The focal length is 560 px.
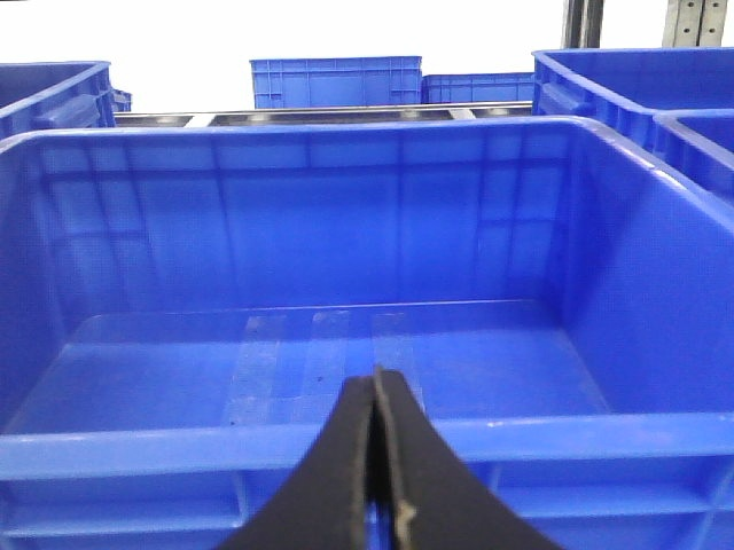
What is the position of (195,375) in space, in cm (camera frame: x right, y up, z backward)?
(-12.5, -7.9, -39.9)

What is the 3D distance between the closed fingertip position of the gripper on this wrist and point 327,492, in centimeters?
4.4

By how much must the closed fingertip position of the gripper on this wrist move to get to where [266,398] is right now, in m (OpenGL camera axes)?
(-0.071, -0.059, -0.259)

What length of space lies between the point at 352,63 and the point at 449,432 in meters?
1.02

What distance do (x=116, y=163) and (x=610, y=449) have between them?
378 mm

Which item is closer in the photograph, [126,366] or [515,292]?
[126,366]

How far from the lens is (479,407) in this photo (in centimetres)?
36.4

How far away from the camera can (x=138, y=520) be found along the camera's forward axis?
0.524 feet

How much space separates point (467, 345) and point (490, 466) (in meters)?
0.28

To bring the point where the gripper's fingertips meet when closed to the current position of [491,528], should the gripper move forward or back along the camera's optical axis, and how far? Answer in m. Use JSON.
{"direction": "back", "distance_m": 0.053}

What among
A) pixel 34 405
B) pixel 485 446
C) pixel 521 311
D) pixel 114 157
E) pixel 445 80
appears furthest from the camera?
pixel 445 80

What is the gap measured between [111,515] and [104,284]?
0.33 metres

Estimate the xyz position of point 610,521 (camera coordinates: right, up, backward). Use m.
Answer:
(0.072, -0.077, -0.170)

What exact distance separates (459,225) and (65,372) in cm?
30.8

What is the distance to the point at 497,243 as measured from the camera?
0.44 m

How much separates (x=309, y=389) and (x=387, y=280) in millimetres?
116

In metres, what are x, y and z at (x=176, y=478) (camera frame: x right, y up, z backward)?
(-0.053, -0.058, -0.153)

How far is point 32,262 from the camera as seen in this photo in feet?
1.30

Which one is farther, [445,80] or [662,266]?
[445,80]

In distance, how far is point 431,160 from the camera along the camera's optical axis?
0.41 metres

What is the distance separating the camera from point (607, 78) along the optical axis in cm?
66.0

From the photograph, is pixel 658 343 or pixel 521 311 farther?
pixel 521 311

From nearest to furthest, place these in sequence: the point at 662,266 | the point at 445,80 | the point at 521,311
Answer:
the point at 662,266 < the point at 521,311 < the point at 445,80

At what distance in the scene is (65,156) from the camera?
0.40 metres

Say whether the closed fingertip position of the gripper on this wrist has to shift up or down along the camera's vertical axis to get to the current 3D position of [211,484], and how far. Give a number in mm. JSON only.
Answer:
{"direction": "down", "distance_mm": 29}

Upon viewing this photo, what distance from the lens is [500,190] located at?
16.59 inches

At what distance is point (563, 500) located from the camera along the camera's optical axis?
15.7 centimetres
